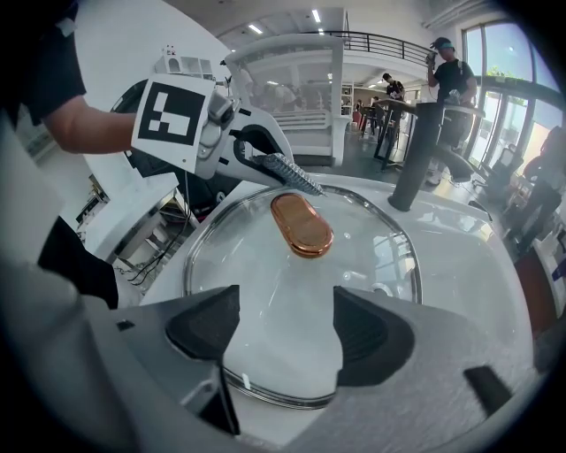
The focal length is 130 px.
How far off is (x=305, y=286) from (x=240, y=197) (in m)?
0.194

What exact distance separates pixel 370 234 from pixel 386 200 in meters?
0.107

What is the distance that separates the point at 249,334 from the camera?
11.1 cm

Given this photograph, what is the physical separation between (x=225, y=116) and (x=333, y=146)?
1.815ft

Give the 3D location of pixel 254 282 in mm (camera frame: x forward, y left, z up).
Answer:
(154, 41, -78)

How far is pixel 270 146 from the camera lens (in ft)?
0.552

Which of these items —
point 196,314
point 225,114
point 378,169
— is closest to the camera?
point 196,314

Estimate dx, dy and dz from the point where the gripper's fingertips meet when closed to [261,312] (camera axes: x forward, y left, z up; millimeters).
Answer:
(22, 21, -49)

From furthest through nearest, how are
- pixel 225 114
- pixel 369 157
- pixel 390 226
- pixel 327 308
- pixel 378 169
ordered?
pixel 369 157
pixel 378 169
pixel 390 226
pixel 327 308
pixel 225 114

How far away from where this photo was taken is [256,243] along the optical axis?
0.641 feet

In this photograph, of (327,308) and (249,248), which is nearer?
(327,308)

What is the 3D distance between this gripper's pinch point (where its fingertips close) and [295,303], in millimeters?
51

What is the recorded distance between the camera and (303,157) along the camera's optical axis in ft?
1.905

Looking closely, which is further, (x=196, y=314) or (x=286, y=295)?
(x=286, y=295)

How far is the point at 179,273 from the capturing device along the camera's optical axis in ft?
0.502

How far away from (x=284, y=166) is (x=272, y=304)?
159mm

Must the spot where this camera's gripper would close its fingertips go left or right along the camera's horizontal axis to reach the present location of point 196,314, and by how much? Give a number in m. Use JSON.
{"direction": "left", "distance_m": 0.031}

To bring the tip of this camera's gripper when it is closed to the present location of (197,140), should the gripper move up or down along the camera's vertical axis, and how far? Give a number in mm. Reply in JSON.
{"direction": "up", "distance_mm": 128}

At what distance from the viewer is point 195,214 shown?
91.7 centimetres

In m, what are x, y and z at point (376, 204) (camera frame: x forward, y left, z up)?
(0.222, -0.169, 0.030)

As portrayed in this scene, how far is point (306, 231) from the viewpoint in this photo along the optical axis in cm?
10.4

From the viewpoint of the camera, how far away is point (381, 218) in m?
0.190

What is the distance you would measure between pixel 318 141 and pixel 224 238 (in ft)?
1.929

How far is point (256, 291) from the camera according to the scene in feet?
0.480

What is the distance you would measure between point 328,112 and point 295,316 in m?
0.688

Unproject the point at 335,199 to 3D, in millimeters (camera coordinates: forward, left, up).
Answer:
(231, -88, 39)

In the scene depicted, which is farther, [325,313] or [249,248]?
[249,248]
